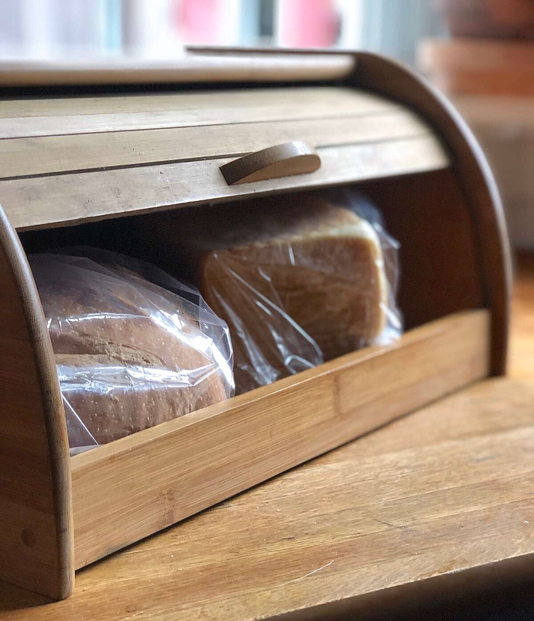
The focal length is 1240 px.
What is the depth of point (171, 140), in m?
0.794
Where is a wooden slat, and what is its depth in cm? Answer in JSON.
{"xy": [264, 431], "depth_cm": 81.2}
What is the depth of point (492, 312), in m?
1.031
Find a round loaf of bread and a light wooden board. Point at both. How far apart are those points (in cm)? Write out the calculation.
Round loaf of bread: pixel (127, 349), depth ≈ 76.2 cm
Light wooden board: pixel (199, 182), depth ≈ 78.3 cm
Gap across the image ≈ 11.3 cm
Depth gap = 78.3 − 76.2 = 2.1 cm
Distance = √(gap across the image² + depth gap²) = √(11.3² + 2.1²) = 11.5 cm
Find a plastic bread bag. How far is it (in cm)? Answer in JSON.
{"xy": [289, 278], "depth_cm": 89.2}
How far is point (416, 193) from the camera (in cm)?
105.6
